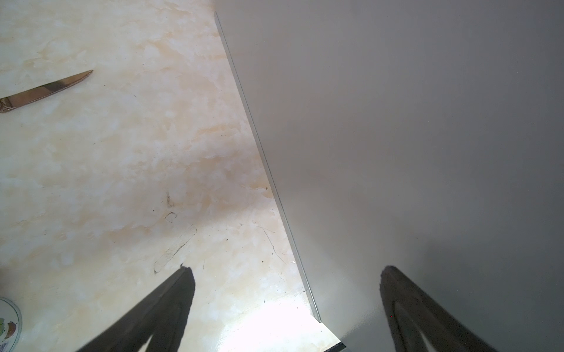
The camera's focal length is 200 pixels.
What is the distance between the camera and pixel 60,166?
26.7 centimeters

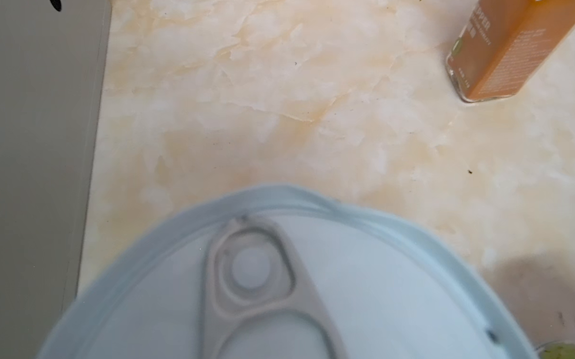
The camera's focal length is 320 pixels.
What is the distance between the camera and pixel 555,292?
18.6 centimeters

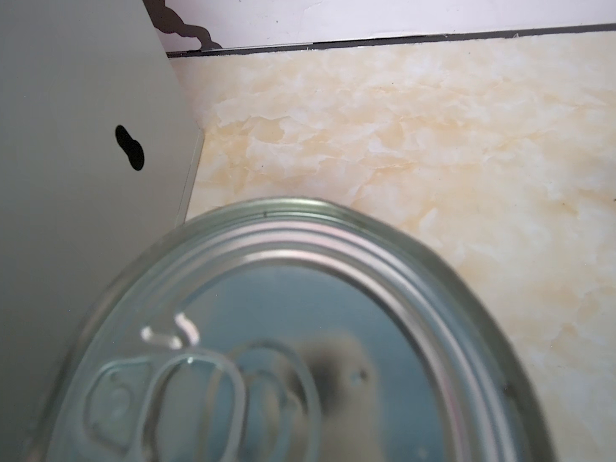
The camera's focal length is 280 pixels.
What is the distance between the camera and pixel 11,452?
8.4 centimeters

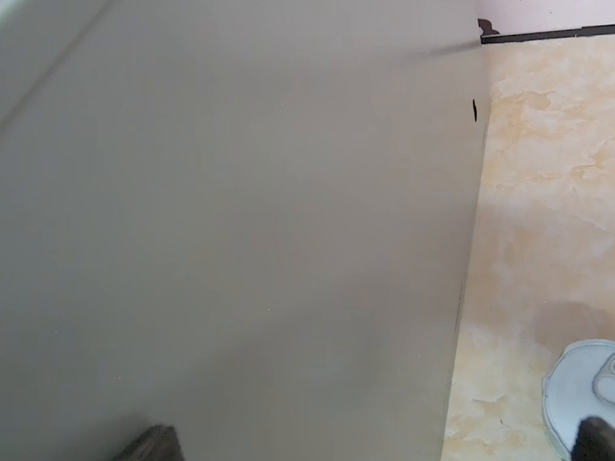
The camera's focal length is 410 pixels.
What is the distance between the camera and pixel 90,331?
8.8 centimeters

